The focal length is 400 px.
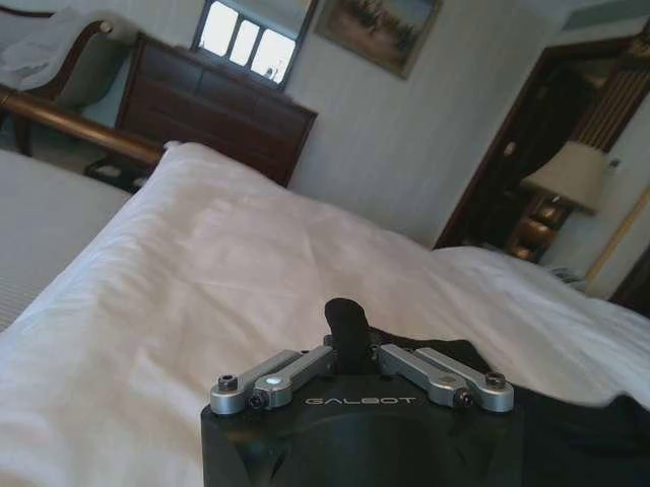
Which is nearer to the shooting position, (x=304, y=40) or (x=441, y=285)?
(x=441, y=285)

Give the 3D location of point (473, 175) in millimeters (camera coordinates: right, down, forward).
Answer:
(1280, -648, 3503)

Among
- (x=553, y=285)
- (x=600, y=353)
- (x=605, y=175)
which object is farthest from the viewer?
(x=605, y=175)

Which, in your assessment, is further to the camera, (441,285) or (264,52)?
(264,52)

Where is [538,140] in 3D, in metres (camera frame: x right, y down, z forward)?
(1.731, -0.889, 3.267)

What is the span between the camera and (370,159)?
3311 mm

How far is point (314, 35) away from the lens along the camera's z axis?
2880mm

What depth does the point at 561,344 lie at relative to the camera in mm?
966

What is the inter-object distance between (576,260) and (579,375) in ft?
5.75

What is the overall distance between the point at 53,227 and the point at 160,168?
0.31 meters

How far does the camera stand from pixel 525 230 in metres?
2.38

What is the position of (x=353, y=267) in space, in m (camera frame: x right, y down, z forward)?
(0.054, 0.037, 0.812)

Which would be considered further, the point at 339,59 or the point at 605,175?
the point at 339,59

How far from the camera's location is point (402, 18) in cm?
293.9

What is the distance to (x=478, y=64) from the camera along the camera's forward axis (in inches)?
125.06

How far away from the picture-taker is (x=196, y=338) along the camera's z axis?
0.41 meters

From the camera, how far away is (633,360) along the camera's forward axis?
91.8 centimetres

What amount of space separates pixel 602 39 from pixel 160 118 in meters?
2.94

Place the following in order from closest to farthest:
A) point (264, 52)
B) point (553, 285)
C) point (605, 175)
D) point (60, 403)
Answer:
point (60, 403) → point (553, 285) → point (605, 175) → point (264, 52)

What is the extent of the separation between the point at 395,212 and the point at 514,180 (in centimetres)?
103.2

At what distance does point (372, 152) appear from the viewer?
10.796ft

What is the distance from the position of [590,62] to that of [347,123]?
70.18 inches

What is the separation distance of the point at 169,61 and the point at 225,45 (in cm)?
56.6
